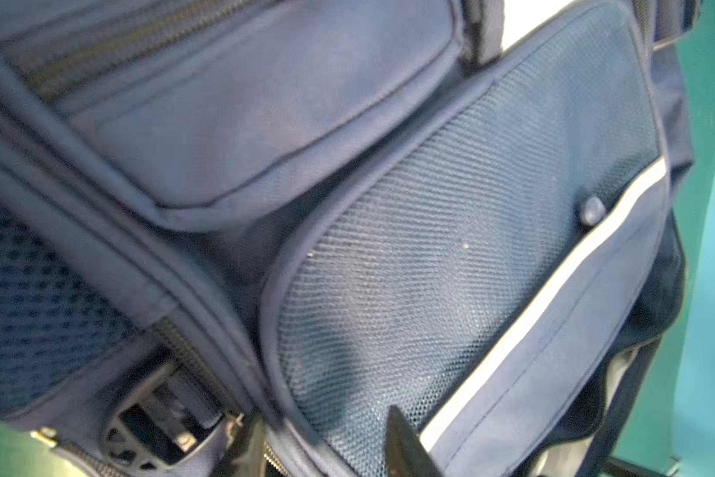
Prompt: Range to the zipper located at (91, 52)? Round it.
Response: 5 cm

Prompt: Compute the left/right, up/down and forward/back components of the move to the grey reflective strip located at (655, 172), in the hand frame. Round it.
Response: right 17 cm, up 5 cm, forward 9 cm

Prompt: Based on the hand-eye camera, up or down to aim at the zipper located at (91, 52)?
Response: up

Prompt: Work out how far left or right the zipper located at (91, 52) is from the claw. Round it.
Response: left 4 cm

